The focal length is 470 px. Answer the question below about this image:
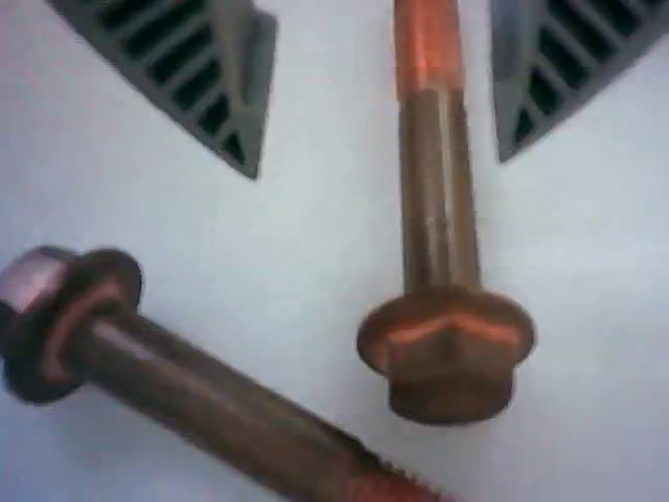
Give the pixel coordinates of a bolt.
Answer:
(439, 260)

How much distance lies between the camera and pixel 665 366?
0.568 ft

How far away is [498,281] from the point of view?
15.4cm
